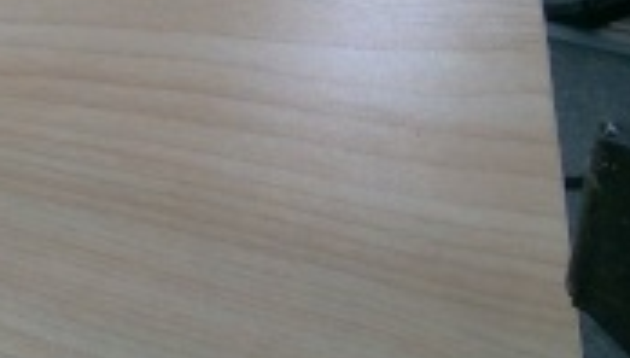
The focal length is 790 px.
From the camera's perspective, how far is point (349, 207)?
162mm

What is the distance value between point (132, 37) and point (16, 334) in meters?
0.083

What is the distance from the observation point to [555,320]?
0.154 metres

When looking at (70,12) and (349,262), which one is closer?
(349,262)

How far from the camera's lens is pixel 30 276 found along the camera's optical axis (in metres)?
0.136

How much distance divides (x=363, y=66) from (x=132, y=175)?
6.5 cm

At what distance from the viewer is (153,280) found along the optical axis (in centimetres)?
14.2

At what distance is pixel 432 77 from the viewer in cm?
19.3

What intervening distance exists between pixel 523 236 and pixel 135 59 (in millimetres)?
90

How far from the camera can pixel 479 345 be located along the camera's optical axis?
147mm

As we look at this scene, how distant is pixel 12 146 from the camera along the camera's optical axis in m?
0.155

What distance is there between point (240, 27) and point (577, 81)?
1001 millimetres

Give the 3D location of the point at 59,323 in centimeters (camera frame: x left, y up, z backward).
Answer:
(4.4, -2.5, -13.2)

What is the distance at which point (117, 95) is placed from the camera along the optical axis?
6.72 inches

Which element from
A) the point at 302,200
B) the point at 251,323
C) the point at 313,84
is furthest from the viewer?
the point at 313,84

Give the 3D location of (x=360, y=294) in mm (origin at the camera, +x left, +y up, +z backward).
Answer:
(-7, -21, -149)

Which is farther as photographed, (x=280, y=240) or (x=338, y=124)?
(x=338, y=124)

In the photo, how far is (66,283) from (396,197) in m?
0.068

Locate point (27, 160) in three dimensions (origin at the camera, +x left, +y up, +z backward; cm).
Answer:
(5.8, 0.3, -15.3)

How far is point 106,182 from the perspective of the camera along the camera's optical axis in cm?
15.4

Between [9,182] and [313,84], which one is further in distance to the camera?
[313,84]

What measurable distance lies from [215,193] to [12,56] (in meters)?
0.061

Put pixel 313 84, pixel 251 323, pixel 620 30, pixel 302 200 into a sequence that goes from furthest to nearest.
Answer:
pixel 620 30
pixel 313 84
pixel 302 200
pixel 251 323
